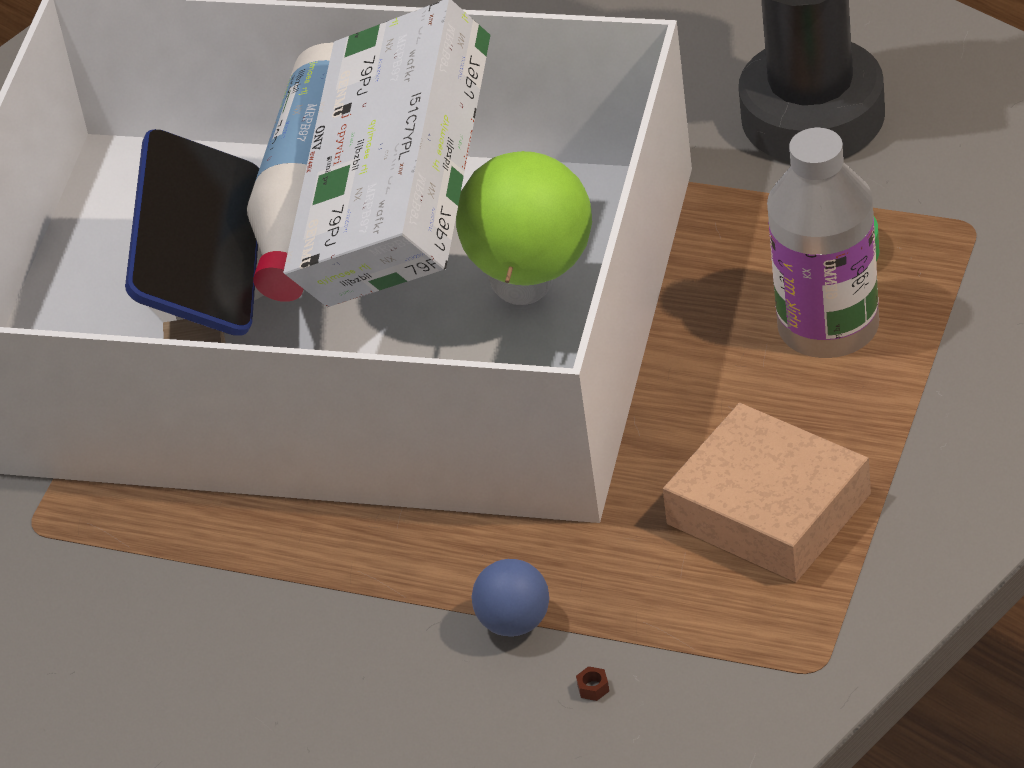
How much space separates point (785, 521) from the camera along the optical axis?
79.55 inches

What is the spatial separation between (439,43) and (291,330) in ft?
0.70

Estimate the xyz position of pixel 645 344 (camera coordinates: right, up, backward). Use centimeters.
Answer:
(7.9, 2.3, -217.2)

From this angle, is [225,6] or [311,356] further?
[225,6]

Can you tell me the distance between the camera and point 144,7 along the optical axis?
7.457ft

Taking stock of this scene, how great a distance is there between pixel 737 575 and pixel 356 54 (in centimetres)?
39.2

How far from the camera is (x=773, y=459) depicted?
2.06 meters

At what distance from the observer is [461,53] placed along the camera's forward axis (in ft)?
6.98

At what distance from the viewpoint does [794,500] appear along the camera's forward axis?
6.663ft

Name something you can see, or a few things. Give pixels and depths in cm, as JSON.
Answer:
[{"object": "ball", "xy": [510, 597], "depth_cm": 199.5}]

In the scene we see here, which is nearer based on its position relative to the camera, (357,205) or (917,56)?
(357,205)

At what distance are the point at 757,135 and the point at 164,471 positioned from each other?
435 mm

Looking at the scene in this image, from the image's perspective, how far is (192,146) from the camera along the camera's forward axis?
2219 millimetres

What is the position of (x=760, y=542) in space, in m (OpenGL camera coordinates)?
(0.137, -0.088, -2.025)

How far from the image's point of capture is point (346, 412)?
2.06 meters

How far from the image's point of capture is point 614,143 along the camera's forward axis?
89.45 inches

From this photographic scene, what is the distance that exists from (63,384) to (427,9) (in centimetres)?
30.5

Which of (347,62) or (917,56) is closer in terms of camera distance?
(347,62)
